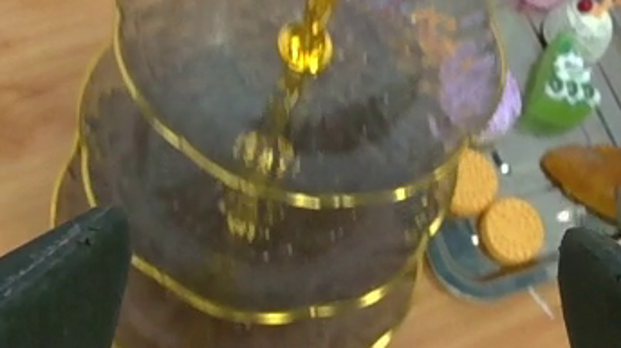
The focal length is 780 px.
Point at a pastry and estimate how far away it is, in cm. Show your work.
Position in the image: (509, 231)
Edges: (479, 231), (544, 231)
Size in pixels = 544 - 479 = 65 px
True size ~ 4.9 cm
Depth = focal length * true size / size in pixels = 780 * 4.9 / 65 = 58.8 cm
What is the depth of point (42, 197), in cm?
50.0
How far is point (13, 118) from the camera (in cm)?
51.8
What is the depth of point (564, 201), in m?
0.59
